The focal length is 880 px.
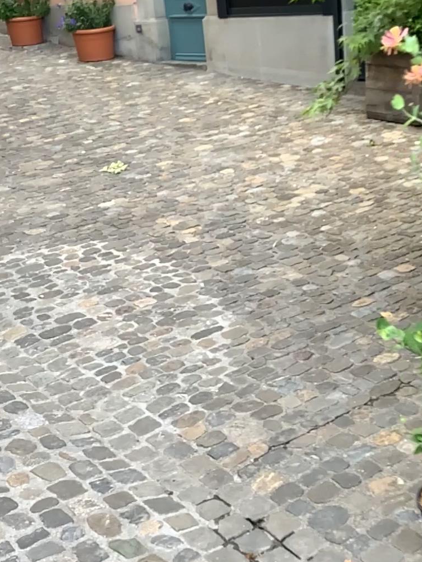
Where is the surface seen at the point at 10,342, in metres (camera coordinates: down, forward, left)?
(0.27, 3.84, 0.85)

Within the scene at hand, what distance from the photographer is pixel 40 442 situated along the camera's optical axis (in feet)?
9.89

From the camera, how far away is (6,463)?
290 cm

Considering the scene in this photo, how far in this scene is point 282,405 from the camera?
312 centimetres

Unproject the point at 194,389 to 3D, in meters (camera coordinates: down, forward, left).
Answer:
(0.41, 3.31, 0.06)

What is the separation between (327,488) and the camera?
2.62m

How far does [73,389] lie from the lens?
134 inches

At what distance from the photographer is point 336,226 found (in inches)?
193

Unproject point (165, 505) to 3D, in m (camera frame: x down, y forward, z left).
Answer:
(0.67, 2.62, 0.14)

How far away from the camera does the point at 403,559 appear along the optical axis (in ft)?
7.53

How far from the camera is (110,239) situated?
504 centimetres

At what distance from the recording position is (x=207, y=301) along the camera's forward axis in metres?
4.09
